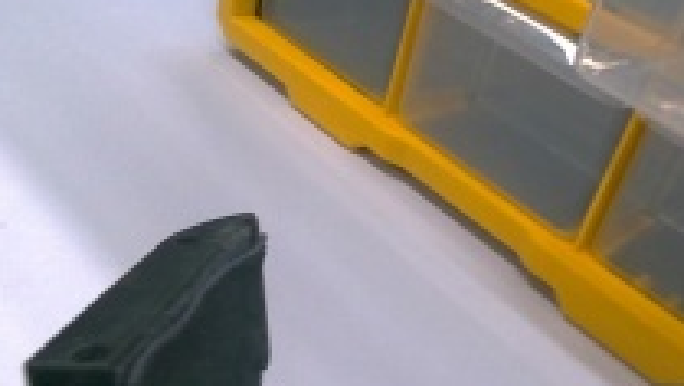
The point at x=155, y=191 sits 12.4 in from the camera.
The range from the camera to the point at x=679, y=269 is 10.1 in.
The distance from the camera to the point at x=279, y=129 is 14.9 in.
The point at x=142, y=377 appears at a camera distance of 2.7 in.
The point at x=436, y=50 lies at roughly 12.8 in from the camera.
The camera sees the point at x=18, y=250 at a depth of 10.7 in.
The distance separating the point at x=142, y=377 and the point at x=18, y=250 is roughly 8.8 in.
